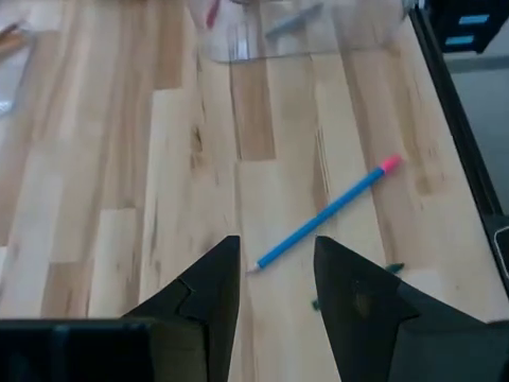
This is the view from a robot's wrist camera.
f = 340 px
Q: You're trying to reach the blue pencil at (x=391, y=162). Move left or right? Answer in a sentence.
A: Measured against the claw, the blue pencil at (x=391, y=162) lies right.
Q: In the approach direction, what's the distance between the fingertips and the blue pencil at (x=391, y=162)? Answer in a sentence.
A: Moving straight along its axis, the tool tip reaches the level of the blue pencil at (x=391, y=162) after 231 millimeters.
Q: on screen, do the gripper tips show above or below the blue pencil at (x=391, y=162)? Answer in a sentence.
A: The gripper tips appear below the blue pencil at (x=391, y=162) in the photo.
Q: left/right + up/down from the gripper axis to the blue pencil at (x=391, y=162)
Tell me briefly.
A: The gripper should go 126 millimeters right and 31 millimeters down.
